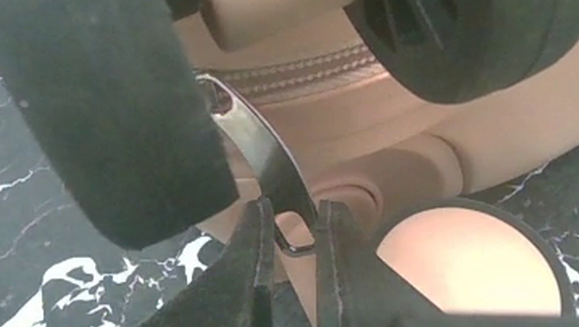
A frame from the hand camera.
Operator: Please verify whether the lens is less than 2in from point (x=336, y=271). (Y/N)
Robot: N
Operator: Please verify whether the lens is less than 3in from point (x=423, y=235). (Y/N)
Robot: N
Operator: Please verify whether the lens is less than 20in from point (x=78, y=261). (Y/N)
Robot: Y
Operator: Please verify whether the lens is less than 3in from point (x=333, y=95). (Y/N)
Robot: N
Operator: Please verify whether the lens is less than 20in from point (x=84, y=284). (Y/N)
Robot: Y
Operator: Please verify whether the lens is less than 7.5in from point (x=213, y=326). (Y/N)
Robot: Y
